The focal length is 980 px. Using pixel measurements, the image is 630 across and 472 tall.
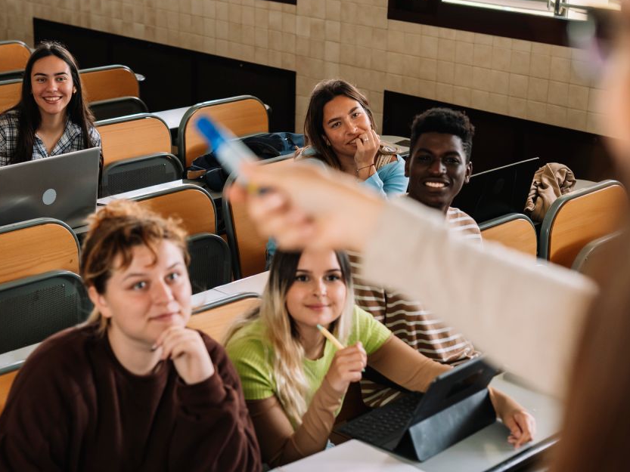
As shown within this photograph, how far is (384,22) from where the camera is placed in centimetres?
596

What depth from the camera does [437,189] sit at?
314 cm

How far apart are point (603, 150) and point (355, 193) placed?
167 inches

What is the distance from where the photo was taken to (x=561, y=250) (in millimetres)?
3834

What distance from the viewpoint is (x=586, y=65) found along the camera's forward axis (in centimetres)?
51

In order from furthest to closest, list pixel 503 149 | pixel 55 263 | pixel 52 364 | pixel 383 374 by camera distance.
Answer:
pixel 503 149, pixel 55 263, pixel 383 374, pixel 52 364

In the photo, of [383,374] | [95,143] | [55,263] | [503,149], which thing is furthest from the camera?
[503,149]

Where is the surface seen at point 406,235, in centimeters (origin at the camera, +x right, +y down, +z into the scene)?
(6, 0, 69)

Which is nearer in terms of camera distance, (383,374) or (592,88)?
(383,374)

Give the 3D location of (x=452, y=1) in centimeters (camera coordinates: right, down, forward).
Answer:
(79, -134, 567)

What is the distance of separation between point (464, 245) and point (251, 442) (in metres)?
1.53

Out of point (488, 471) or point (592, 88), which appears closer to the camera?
point (488, 471)

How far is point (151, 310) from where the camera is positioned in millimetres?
2068

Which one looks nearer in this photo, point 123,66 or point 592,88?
point 592,88

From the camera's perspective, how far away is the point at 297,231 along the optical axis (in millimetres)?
736

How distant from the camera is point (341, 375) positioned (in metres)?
2.22

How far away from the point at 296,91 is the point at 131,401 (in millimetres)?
4724

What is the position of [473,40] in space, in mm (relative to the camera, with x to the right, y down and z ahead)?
(891, -1098, 5553)

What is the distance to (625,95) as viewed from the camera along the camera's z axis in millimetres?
447

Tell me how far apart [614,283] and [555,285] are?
27cm

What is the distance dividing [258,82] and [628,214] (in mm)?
6526

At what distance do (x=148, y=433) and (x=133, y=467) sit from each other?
0.08 m

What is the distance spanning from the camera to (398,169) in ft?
13.1
